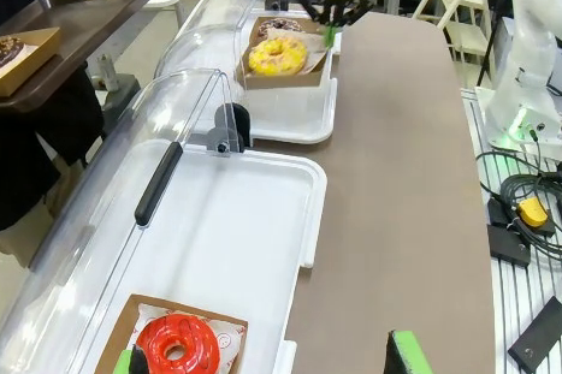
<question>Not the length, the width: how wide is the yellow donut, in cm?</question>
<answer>9.0 centimetres</answer>
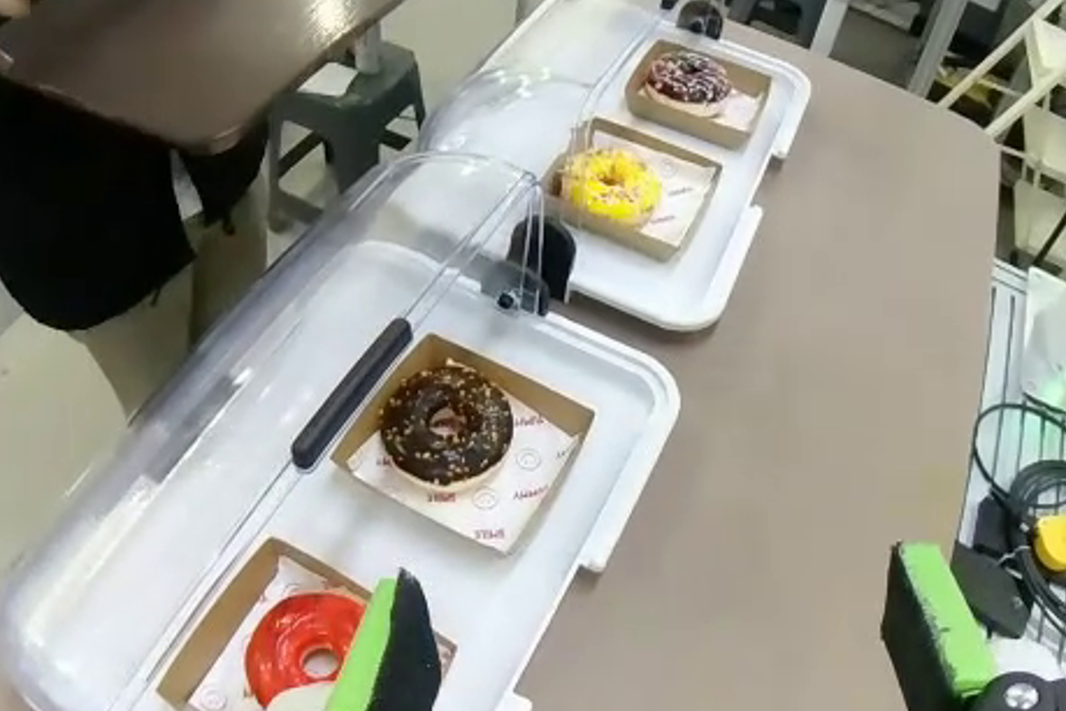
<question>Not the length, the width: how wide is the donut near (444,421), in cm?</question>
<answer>9.1 centimetres</answer>
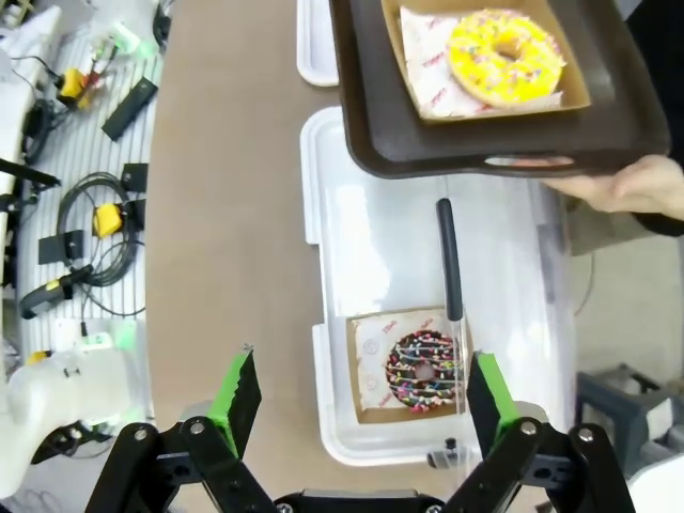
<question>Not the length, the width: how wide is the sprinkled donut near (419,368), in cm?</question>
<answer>7.8 centimetres</answer>
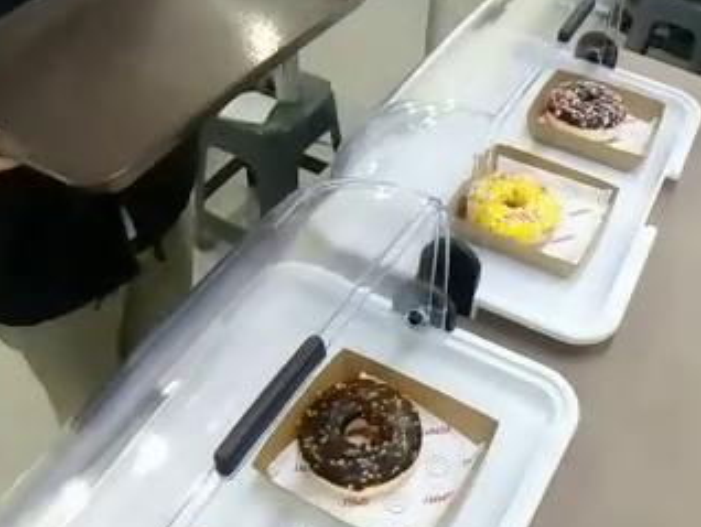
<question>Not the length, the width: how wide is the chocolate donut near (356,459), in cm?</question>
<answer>8.8 centimetres</answer>
